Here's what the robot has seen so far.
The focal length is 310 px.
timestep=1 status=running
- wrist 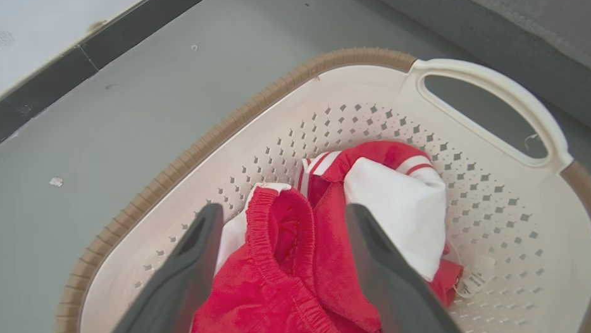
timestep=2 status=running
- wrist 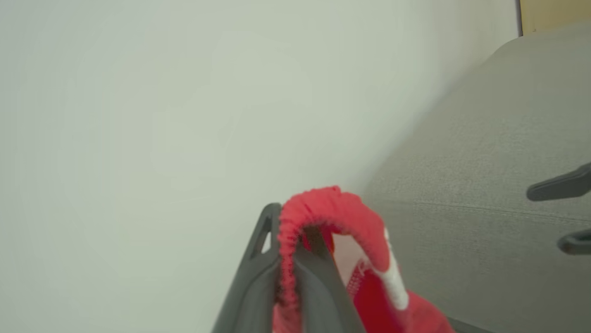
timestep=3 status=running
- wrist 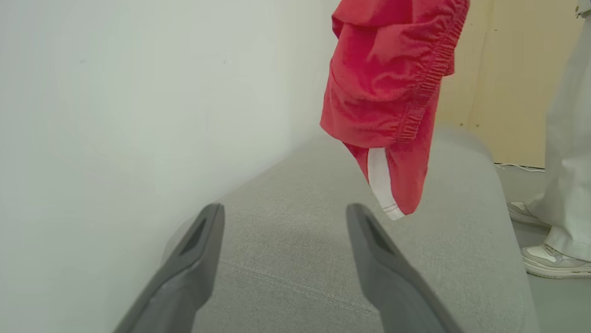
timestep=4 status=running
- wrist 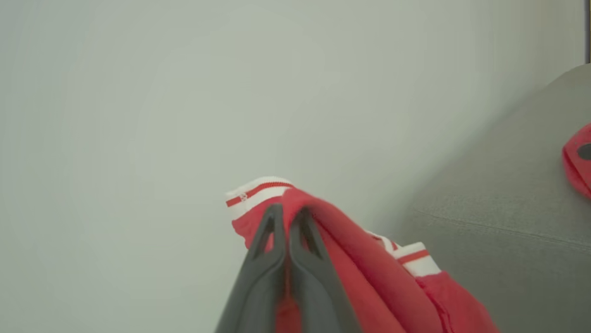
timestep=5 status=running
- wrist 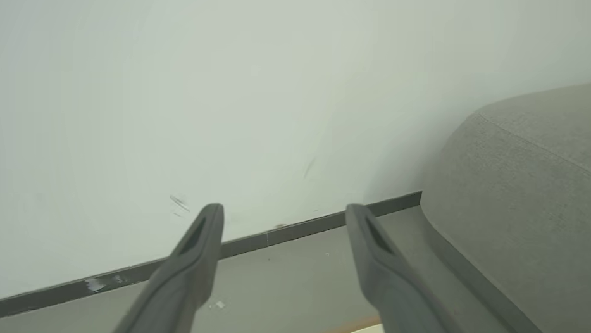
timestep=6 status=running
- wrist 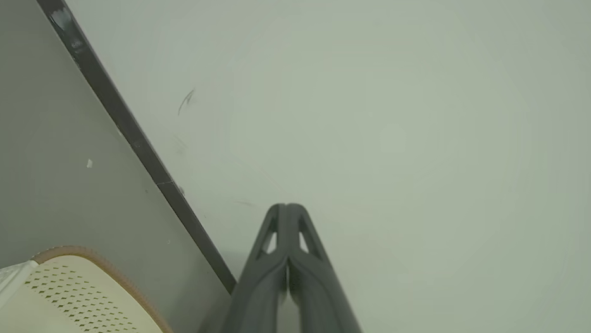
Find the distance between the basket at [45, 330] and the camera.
The camera is 39.7 cm from the basket at [45, 330].
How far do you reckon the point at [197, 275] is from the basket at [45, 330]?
I'd say 37.3 cm.
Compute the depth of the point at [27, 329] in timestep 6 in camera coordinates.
About 37.9 cm.
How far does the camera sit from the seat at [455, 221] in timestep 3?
Approximately 46.5 cm.
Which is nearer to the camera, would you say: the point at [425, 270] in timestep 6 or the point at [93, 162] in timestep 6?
The point at [93, 162] in timestep 6 sits closer.
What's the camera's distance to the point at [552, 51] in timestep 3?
140.0 cm from the camera.
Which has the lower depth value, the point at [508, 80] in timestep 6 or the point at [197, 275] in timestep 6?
The point at [508, 80] in timestep 6 is closest.
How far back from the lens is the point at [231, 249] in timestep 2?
Close to 51.1 cm.
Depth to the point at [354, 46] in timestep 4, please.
The depth is 58.8 cm.
